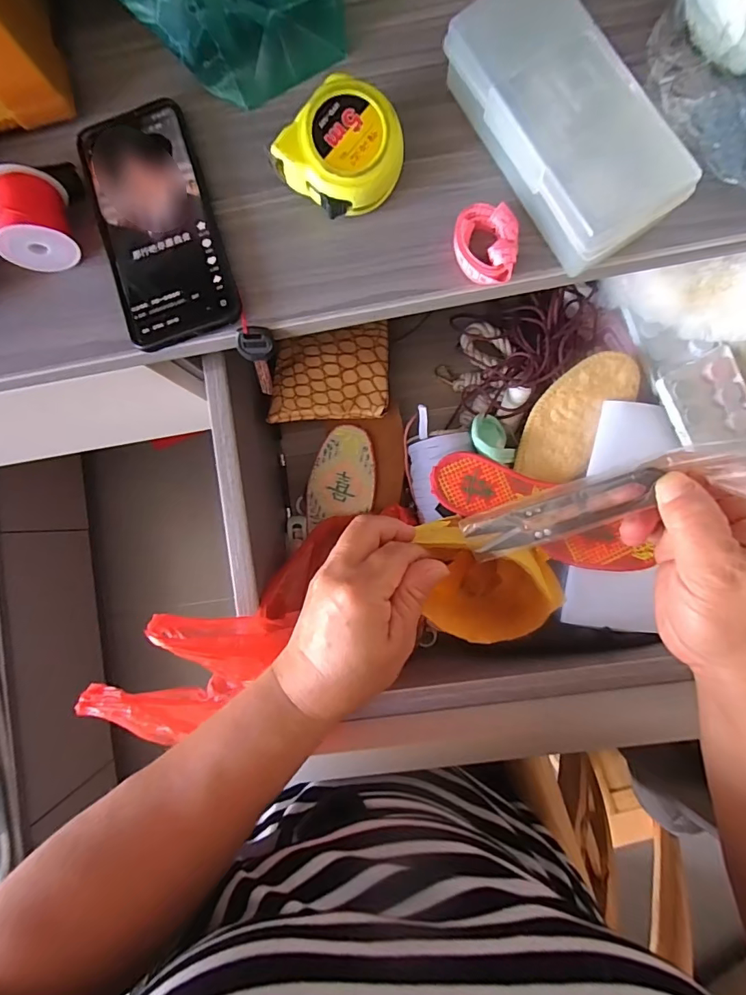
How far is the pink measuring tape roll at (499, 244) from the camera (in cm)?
29.8
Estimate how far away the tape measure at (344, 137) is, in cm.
29.9
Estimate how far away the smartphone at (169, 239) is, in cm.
32.4
